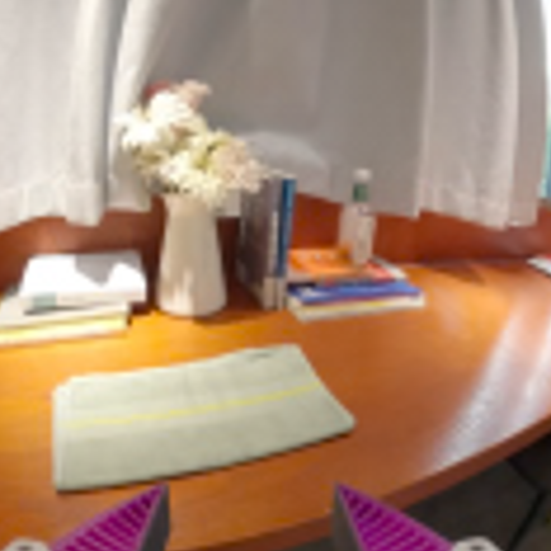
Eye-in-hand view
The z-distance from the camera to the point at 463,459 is 43.1 cm.
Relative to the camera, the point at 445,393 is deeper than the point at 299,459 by 13.0 cm.
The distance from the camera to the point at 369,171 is 78.8 cm.
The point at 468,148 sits 91.0 cm from the camera.
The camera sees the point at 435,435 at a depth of 46.9 cm.
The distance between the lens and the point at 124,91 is 55.7 cm.
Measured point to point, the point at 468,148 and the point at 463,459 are 76.4 cm apart.
